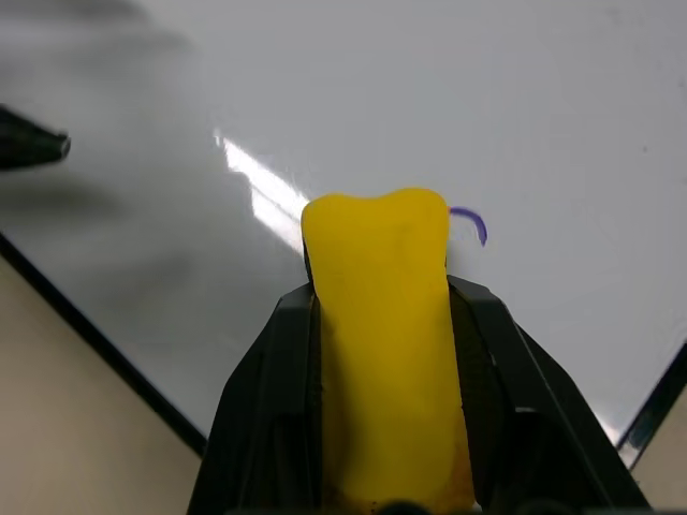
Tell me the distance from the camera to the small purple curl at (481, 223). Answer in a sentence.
By my estimate, the small purple curl at (481, 223) is 4.7 inches from the camera.
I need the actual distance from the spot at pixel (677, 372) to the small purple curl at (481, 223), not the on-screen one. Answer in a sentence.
A string stretched from the spot at pixel (677, 372) to the small purple curl at (481, 223) would measure 2.3 inches.
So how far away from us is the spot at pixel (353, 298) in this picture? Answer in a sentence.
The spot at pixel (353, 298) sits 3.6 inches from the camera.
